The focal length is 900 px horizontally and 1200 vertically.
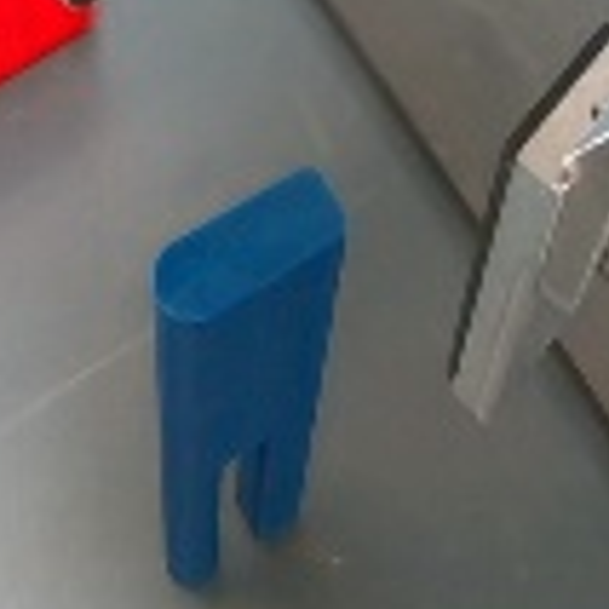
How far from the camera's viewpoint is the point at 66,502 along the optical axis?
0.823 feet

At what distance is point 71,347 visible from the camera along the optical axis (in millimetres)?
272

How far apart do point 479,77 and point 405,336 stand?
0.07 m

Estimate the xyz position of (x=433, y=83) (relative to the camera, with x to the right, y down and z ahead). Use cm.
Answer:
(4.4, -5.7, 31.2)

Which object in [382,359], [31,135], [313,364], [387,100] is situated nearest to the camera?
[313,364]

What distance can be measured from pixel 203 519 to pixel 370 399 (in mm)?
75

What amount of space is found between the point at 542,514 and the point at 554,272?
0.508 ft

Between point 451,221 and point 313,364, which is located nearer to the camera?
point 313,364

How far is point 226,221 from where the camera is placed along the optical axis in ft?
0.57

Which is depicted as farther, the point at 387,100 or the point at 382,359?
the point at 387,100

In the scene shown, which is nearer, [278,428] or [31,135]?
[278,428]

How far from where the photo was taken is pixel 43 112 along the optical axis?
311 millimetres

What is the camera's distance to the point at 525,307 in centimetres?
13.0

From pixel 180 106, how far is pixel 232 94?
0.76 inches

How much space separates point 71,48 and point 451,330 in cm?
15.7

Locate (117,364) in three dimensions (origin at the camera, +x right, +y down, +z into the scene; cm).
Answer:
(-5.8, 1.4, 27.2)

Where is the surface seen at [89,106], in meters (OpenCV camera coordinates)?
(-0.077, -0.053, 0.314)

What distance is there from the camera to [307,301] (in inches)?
7.17

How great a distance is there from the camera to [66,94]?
316 mm

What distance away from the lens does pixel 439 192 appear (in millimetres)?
315

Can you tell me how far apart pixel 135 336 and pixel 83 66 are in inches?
3.57

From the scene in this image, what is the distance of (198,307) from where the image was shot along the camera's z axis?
165 mm

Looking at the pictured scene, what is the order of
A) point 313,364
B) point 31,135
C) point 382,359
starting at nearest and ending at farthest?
point 313,364, point 382,359, point 31,135
